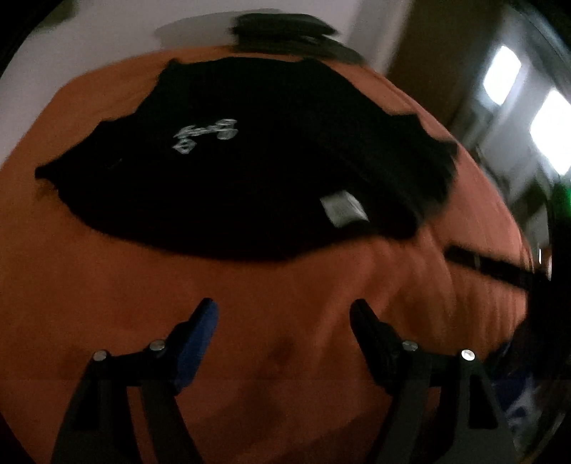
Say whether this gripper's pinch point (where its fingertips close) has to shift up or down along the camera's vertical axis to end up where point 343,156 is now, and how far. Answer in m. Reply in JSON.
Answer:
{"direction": "up", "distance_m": 0.138}

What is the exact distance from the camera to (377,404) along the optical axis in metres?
0.122

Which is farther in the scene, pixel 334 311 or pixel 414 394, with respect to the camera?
pixel 334 311

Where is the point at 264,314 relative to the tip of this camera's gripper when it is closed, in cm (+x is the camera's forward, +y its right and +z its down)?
(2.0, -1.4, 1.9)

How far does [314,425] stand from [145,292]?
0.522ft

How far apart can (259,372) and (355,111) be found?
0.408 meters

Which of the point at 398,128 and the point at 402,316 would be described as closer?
the point at 402,316

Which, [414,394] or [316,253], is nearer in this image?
[414,394]

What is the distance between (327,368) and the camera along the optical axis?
136 mm

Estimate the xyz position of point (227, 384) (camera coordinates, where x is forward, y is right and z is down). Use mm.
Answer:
(121, -38, 97)

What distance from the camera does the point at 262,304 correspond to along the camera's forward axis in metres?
0.155

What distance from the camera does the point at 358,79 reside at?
0.499m

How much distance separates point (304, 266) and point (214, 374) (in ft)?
0.353

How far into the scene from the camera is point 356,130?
0.969 feet

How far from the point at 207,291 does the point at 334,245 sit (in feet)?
0.368

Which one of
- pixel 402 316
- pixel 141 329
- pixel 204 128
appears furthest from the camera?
pixel 204 128

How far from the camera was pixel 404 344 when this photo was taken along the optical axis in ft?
0.245

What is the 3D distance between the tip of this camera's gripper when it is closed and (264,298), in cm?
3.2

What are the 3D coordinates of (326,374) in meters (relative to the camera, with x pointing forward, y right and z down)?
(0.134, 0.030, 0.096)

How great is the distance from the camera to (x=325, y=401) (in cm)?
12.3

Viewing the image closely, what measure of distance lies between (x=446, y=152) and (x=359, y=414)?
45.4 centimetres

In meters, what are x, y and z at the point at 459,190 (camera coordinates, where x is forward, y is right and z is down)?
(0.285, 0.303, -0.086)

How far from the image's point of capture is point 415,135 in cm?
32.7

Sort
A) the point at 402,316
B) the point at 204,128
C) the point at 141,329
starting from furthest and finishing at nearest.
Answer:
the point at 204,128, the point at 402,316, the point at 141,329

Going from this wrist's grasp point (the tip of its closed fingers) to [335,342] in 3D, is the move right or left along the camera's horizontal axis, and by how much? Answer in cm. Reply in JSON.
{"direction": "right", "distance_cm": 3.8}

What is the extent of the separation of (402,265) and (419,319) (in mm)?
57

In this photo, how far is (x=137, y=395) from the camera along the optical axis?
10.2 centimetres
